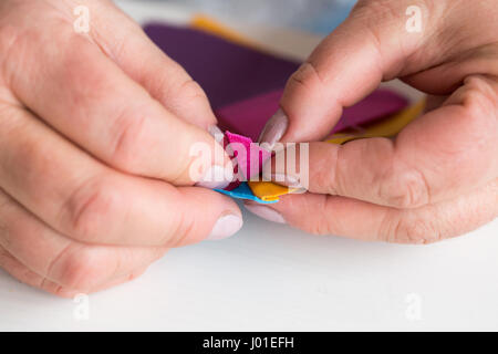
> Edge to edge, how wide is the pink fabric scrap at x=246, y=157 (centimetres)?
1.5cm
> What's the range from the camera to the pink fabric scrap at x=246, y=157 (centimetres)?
25.2cm
